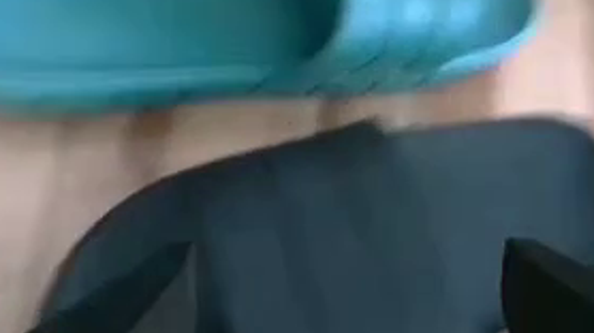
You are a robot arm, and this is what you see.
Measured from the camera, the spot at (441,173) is 26 cm away.
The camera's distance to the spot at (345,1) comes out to 22 cm.
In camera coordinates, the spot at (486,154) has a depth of 27 cm.
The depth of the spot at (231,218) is 20 cm.
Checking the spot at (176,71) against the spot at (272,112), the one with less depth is the spot at (176,71).
